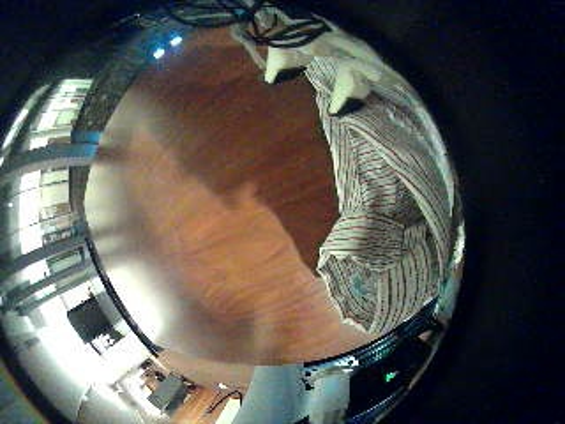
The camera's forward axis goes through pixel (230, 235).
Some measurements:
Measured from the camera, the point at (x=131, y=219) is 184 millimetres away.
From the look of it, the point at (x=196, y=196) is 126 millimetres from the camera.
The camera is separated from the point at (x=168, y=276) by 177 millimetres.
